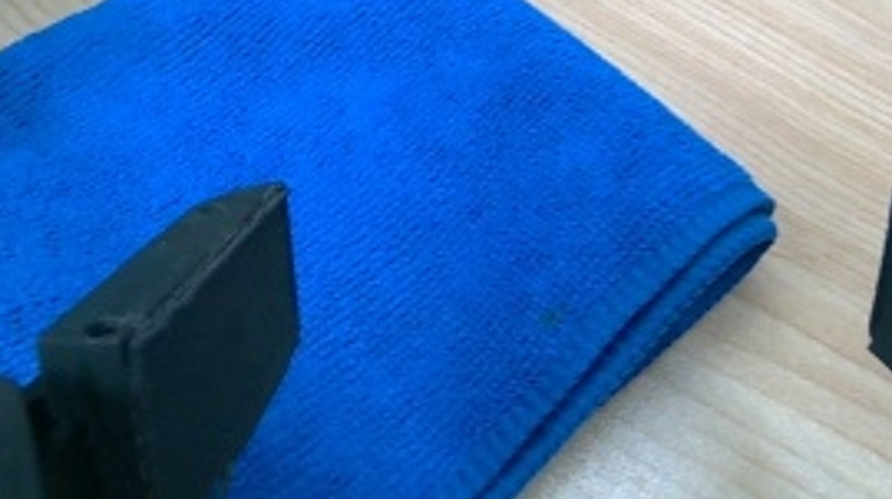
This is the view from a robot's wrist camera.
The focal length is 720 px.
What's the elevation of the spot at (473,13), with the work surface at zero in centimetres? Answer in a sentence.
Its height is 2.4 cm.
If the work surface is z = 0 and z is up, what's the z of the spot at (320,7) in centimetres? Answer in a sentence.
It's 2.3 cm up.
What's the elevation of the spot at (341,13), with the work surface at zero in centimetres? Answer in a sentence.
Its height is 2.3 cm.
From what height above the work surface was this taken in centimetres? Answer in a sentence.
The camera is at 13.6 cm.
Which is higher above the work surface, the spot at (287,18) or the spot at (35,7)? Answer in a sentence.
The spot at (287,18) is higher.
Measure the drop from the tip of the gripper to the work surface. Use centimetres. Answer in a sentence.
I'd estimate 4.1 cm.
